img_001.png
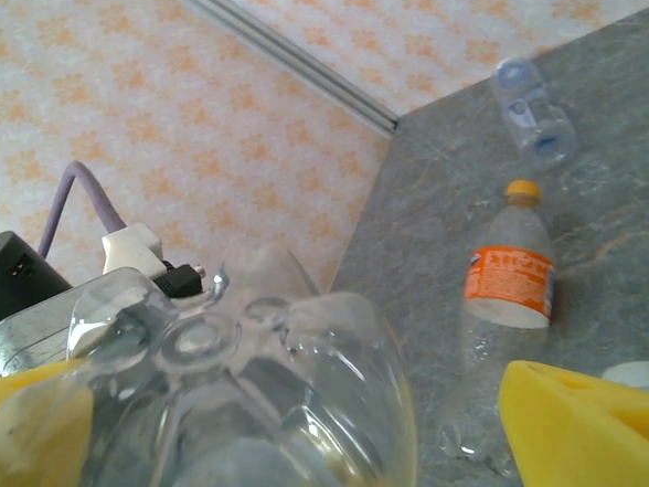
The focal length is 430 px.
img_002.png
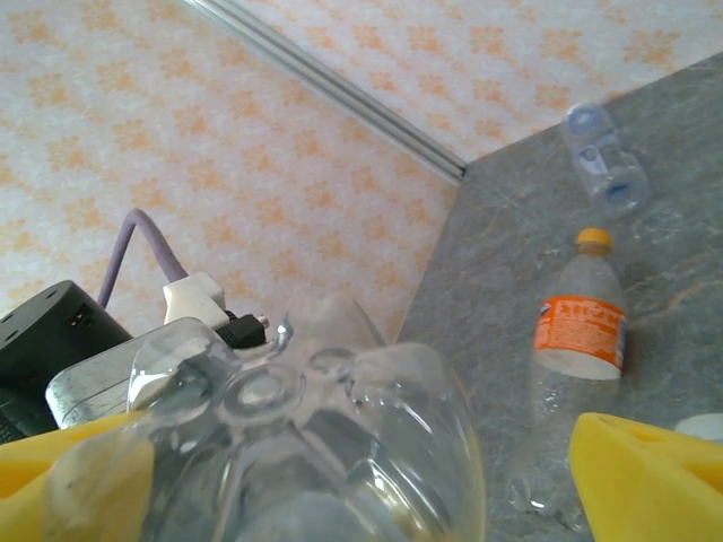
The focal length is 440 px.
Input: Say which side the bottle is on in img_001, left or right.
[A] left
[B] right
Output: [B] right
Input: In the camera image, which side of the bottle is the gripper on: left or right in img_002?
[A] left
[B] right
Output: [A] left
